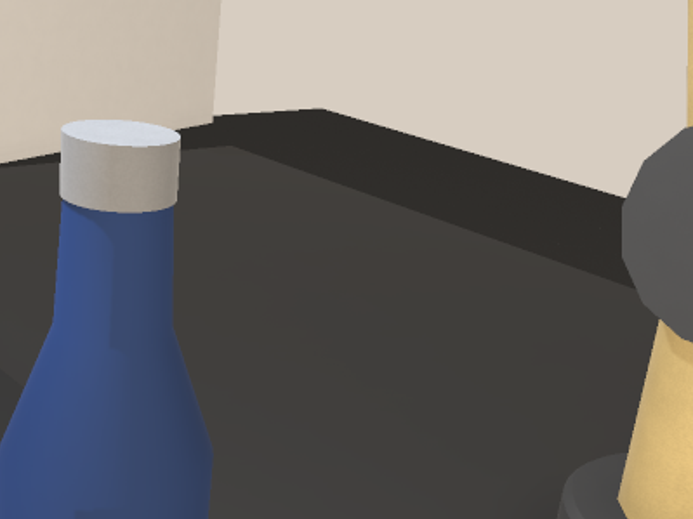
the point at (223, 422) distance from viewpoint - 60 cm
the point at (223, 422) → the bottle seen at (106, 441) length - 34 cm
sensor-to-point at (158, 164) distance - 25 cm
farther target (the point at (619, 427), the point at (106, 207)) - The point at (619, 427)
